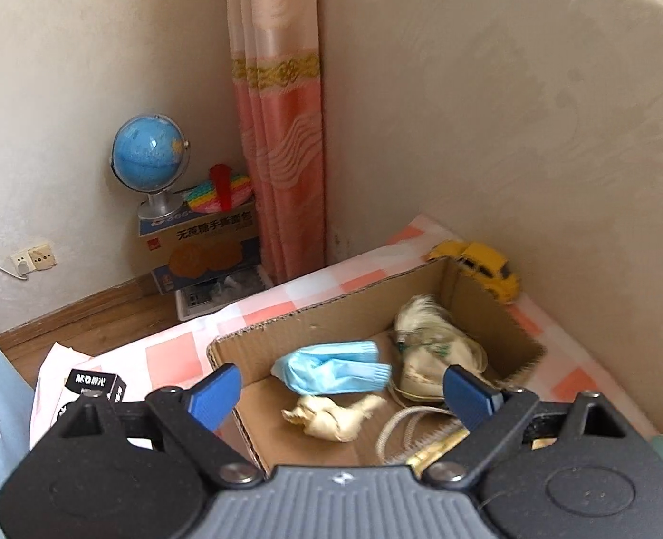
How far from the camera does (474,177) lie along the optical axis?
1.345 ft

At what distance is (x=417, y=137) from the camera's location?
0.484m

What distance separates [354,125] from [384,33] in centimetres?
20.4

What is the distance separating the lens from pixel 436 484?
2.17 inches

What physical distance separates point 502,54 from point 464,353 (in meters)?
0.313

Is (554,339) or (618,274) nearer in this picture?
(618,274)

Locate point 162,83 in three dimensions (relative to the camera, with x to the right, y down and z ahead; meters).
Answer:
(-0.484, -0.533, 0.830)

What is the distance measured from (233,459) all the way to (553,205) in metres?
0.370

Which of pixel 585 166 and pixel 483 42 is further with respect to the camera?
pixel 483 42

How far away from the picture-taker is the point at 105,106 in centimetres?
77.7

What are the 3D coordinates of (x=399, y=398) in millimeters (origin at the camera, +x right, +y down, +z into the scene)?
(57, 108, 278)

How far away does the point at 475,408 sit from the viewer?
0.108 m

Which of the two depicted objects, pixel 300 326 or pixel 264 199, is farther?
pixel 264 199

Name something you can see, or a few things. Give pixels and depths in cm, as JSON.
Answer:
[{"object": "globe", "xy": [149, 160], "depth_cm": 76.7}, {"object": "open cardboard box", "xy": [346, 317], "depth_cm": 29.8}, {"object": "curtain", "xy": [279, 122], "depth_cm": 66.2}]

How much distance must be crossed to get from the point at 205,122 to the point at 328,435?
39.34 inches

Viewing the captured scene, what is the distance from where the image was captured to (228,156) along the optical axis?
1061mm

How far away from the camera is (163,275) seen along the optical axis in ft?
3.018

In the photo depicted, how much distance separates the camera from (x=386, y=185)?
1.979ft
